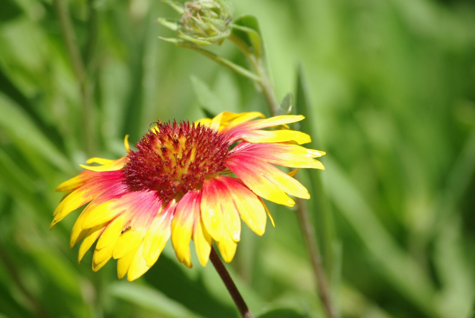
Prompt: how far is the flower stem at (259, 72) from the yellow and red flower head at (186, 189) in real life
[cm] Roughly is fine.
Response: 4 cm

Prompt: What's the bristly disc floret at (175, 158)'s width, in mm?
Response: 25 mm

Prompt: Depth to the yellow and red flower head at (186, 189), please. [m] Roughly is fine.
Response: 0.15 m

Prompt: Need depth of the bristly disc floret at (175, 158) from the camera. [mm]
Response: 157 mm

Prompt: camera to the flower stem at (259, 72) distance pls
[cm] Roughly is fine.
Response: 17 cm

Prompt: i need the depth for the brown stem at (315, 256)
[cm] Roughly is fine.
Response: 18 cm

